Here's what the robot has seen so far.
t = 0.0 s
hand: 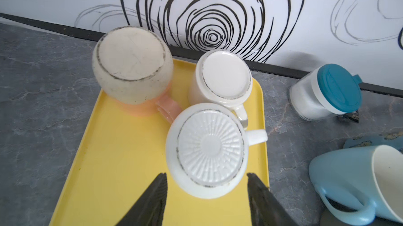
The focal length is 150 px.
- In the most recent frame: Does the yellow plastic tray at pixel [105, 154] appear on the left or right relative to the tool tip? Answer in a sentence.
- It's left for the yellow plastic tray at pixel [105, 154].
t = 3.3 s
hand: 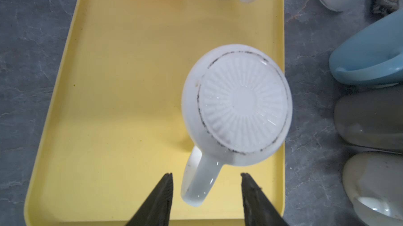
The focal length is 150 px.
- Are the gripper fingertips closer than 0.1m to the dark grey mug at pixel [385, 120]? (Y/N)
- N.
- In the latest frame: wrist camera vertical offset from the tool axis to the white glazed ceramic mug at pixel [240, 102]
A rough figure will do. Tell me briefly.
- Looks like 0.03m up.
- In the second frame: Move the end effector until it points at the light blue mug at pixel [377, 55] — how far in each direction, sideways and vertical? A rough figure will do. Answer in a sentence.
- The move is 0.20m right and 0.05m up.
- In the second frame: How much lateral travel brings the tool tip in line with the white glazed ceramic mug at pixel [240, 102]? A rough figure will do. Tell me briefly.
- Close to 0.03m right.
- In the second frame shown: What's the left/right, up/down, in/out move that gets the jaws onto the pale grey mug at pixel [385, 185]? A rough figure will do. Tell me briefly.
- 0.20m right, 0.07m down and 0.04m forward in the gripper frame.
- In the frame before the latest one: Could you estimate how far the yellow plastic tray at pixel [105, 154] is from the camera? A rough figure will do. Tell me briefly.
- About 0.20m.
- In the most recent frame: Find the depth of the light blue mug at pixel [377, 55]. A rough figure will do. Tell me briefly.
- About 0.17m from the camera.
